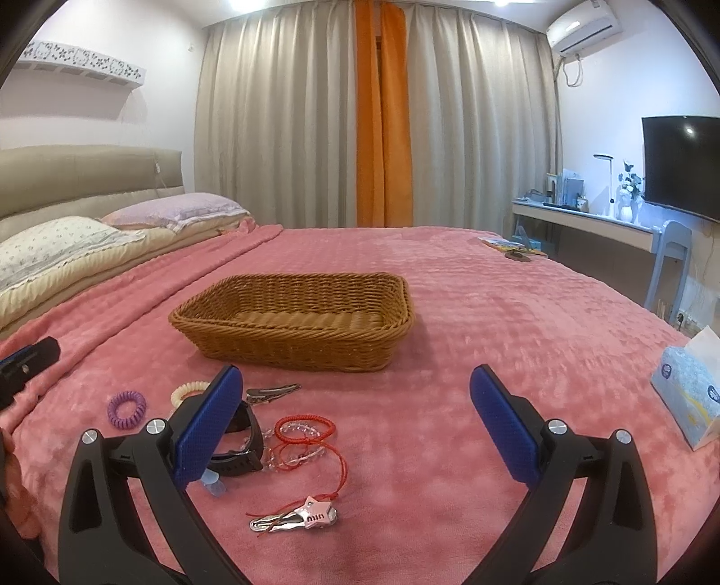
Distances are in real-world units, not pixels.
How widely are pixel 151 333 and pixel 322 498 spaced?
0.375 meters

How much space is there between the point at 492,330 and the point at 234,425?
1.105 feet

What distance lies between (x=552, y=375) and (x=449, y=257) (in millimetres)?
563

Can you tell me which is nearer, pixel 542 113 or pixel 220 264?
pixel 220 264

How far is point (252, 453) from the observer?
0.508ft

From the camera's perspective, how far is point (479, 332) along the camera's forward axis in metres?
0.354

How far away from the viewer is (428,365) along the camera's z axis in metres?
0.292

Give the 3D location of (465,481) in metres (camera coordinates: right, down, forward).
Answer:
(0.074, 0.132, 0.150)

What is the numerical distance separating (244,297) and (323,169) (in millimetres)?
1744

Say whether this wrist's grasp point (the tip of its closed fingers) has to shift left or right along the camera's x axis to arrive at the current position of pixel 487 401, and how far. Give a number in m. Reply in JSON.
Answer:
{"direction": "right", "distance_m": 0.047}

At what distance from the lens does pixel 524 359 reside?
28.4 centimetres

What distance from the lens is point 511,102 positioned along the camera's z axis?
163.6cm

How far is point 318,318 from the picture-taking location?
39.6 centimetres

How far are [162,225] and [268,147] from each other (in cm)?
138.2

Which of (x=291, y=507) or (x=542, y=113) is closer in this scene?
(x=291, y=507)

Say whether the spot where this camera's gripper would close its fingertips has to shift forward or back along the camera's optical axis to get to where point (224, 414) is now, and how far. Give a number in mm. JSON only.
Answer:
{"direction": "back", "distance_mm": 48}

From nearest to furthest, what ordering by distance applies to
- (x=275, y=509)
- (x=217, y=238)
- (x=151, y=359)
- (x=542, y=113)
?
(x=275, y=509), (x=151, y=359), (x=217, y=238), (x=542, y=113)

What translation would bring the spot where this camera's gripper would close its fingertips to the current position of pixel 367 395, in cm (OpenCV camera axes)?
(0.7, 6.1, 12.0)

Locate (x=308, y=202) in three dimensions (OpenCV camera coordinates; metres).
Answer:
(-0.379, -0.668, 1.978)

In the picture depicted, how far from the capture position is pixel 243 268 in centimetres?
70.9

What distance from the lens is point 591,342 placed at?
29.6 cm

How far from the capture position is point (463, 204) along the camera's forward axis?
6.442 ft

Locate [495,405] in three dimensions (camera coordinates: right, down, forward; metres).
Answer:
(0.049, 0.040, 0.084)

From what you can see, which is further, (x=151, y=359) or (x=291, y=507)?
(x=151, y=359)

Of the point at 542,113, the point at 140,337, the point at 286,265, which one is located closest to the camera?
the point at 140,337

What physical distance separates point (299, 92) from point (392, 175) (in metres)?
1.007

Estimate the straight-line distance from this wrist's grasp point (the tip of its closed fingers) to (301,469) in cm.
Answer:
10.8
